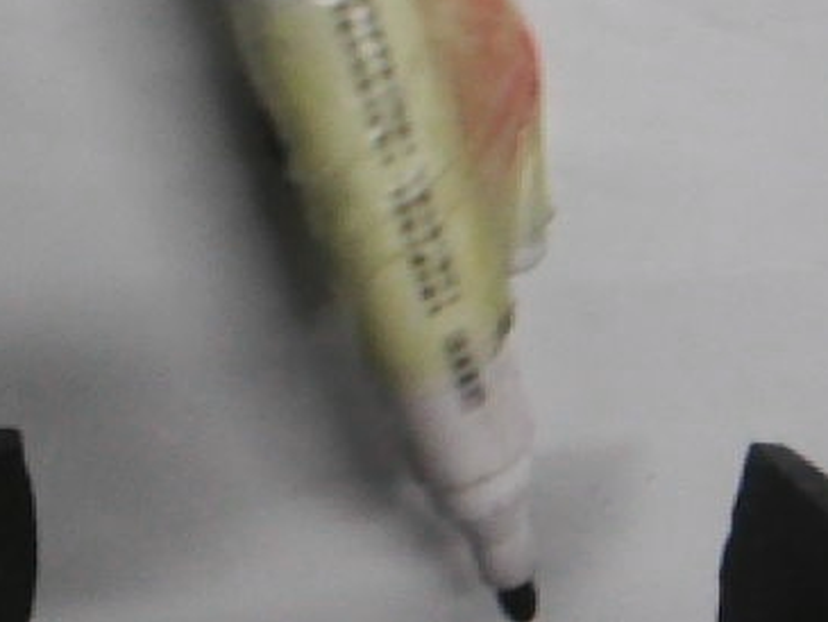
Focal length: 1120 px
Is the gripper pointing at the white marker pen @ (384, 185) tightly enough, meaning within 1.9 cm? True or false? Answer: false
